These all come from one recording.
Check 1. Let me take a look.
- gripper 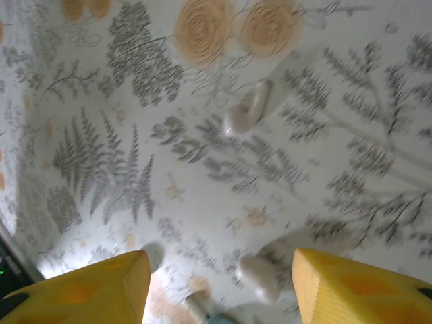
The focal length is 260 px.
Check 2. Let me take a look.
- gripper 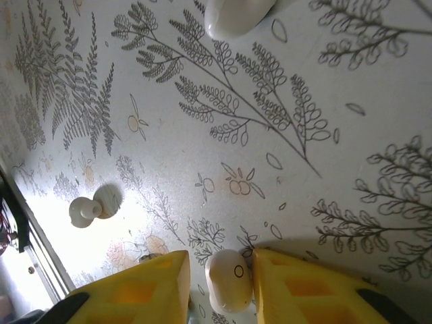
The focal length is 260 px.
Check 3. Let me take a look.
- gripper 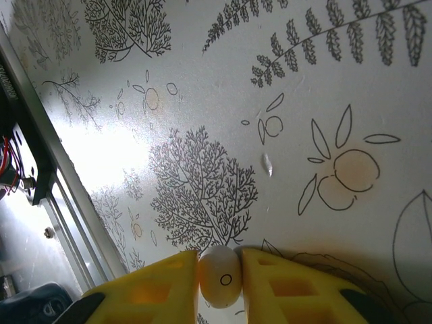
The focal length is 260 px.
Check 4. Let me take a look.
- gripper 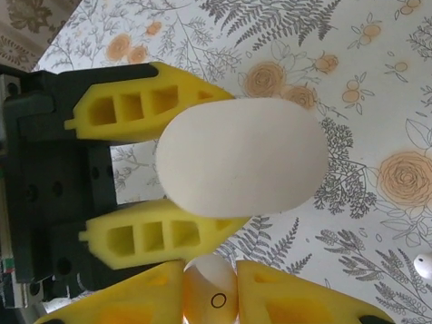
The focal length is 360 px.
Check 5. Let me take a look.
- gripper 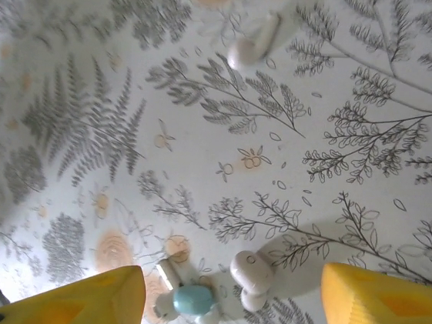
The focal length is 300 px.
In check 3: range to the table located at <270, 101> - 8 cm
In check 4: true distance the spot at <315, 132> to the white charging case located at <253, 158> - 2 cm
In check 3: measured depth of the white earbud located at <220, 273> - 9 cm
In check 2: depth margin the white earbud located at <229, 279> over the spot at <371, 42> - 3 cm
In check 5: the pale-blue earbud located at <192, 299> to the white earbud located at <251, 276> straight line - 4 cm
